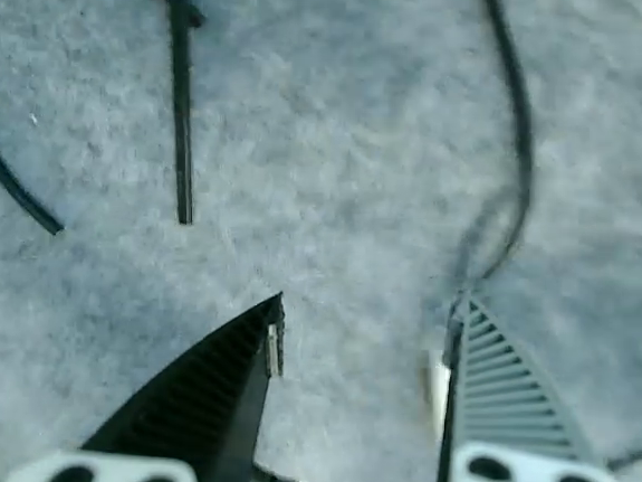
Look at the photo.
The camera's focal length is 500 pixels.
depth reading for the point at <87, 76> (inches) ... 7.4
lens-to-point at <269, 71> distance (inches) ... 7.3
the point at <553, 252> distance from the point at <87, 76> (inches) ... 7.5
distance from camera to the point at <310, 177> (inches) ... 7.7
